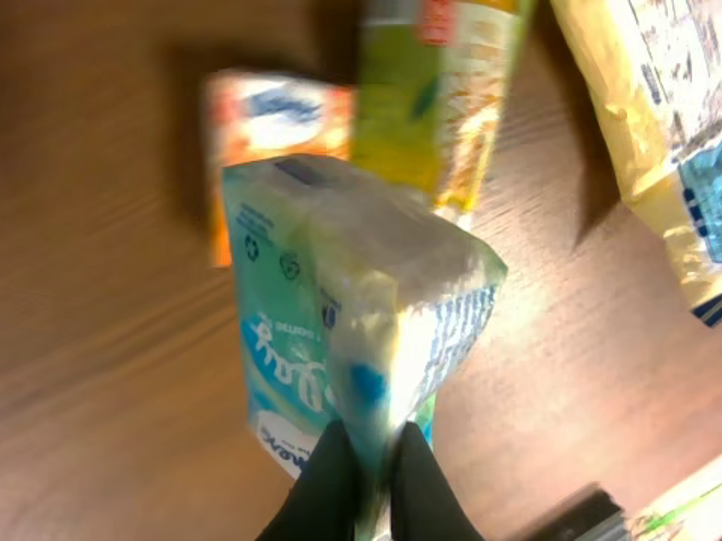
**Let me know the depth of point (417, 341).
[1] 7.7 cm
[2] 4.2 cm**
1

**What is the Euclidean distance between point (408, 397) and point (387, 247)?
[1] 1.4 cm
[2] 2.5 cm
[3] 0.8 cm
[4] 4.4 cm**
2

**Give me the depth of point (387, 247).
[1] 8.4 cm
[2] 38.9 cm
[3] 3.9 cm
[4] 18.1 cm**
1

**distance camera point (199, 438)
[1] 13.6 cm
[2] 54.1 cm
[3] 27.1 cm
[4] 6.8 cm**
3

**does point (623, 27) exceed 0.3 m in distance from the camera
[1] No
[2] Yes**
1

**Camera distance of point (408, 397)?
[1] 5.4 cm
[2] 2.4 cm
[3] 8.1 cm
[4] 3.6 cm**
3

